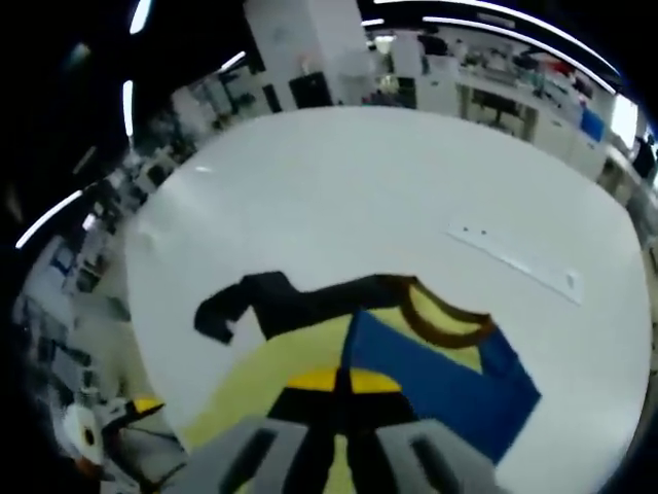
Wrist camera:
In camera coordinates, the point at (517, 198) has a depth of 32.8 cm.
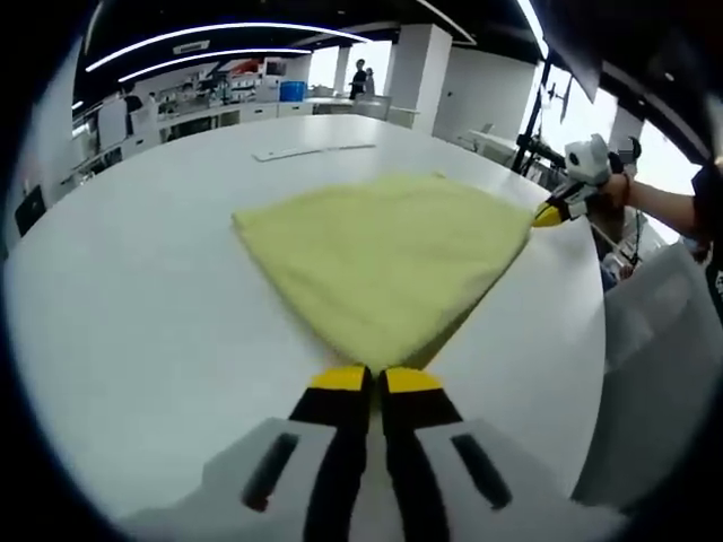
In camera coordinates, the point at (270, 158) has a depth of 38.5 cm.
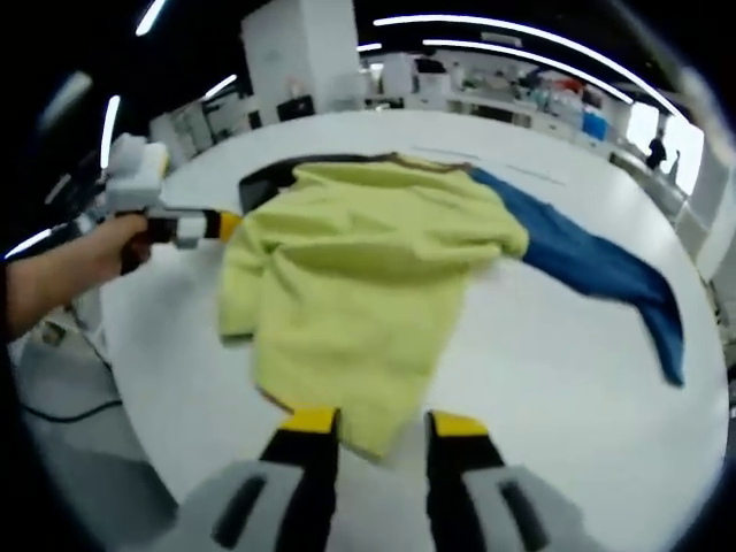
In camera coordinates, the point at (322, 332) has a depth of 14.7 cm.
